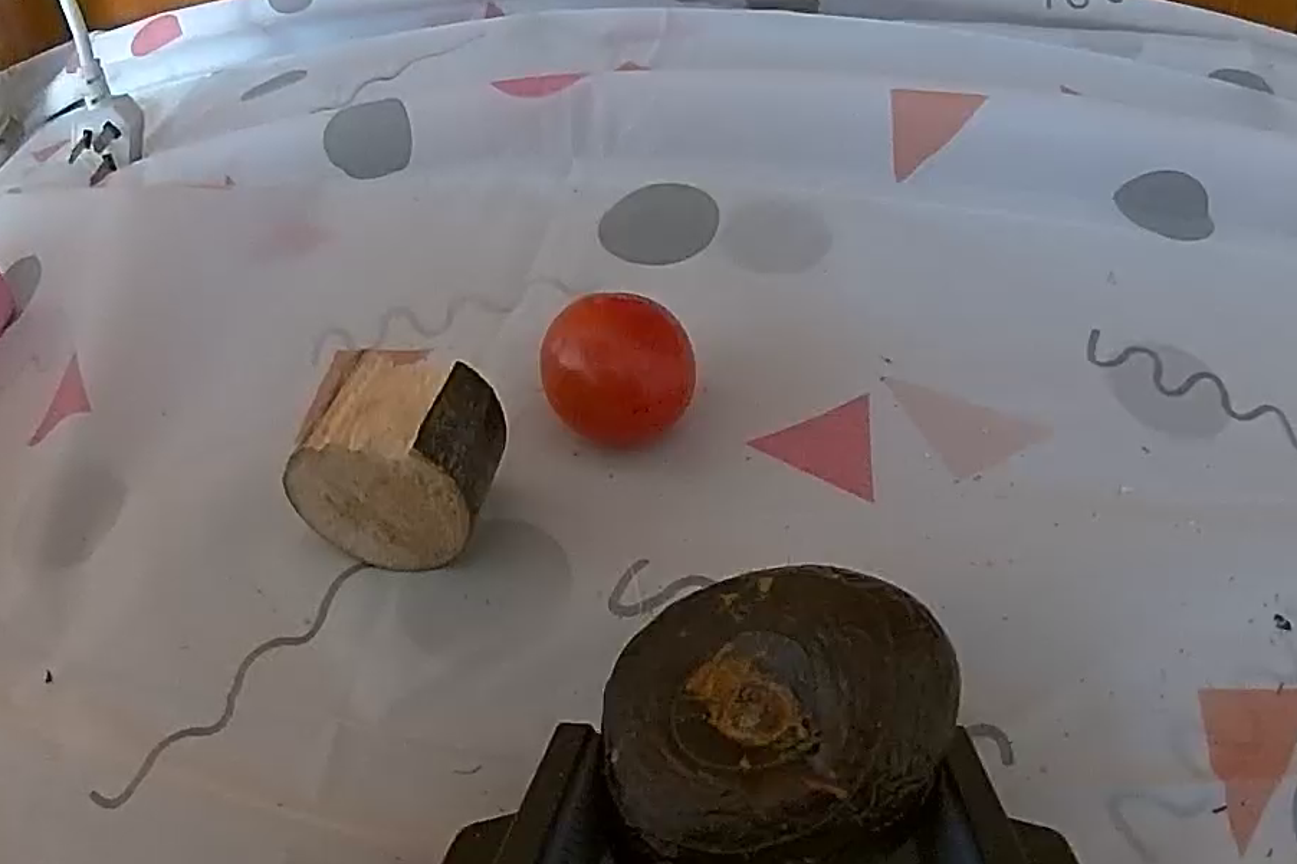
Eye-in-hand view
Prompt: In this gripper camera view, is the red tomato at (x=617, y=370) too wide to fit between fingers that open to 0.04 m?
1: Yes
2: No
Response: 2

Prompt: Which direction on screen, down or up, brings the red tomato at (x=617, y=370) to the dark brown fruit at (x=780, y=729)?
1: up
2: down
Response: 2

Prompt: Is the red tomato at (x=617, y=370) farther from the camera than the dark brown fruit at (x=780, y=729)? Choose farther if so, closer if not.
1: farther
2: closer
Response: 1

